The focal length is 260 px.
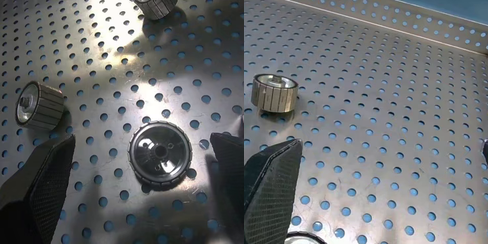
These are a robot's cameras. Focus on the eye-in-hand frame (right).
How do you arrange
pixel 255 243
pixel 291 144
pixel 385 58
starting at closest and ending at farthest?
pixel 255 243, pixel 291 144, pixel 385 58

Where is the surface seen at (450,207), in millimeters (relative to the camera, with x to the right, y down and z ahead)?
(64, 65, 198)

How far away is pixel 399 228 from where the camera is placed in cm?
18.0

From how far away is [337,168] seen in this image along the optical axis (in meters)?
0.202

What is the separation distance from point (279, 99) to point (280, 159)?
0.147 m

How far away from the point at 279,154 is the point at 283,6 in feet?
1.094

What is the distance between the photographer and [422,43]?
355 millimetres

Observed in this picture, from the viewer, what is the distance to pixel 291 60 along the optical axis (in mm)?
275

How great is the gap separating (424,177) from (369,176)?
4.5cm

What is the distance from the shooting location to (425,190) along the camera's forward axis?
203 mm

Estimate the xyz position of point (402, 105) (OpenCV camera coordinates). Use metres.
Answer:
(0.036, -0.017, 0.262)

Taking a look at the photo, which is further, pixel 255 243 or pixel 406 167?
pixel 406 167

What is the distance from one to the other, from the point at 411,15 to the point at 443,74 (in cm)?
10.2

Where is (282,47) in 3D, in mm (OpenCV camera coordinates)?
(-93, -83, 287)

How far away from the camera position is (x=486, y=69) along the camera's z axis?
13.26 inches

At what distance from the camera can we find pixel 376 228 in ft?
0.580

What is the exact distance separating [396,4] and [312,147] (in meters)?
0.242

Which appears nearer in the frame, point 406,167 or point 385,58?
point 406,167

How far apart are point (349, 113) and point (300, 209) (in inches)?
3.86

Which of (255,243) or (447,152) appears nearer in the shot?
(255,243)

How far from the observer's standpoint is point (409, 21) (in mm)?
358

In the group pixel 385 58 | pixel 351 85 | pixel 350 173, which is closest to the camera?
pixel 350 173

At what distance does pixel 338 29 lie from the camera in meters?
0.337
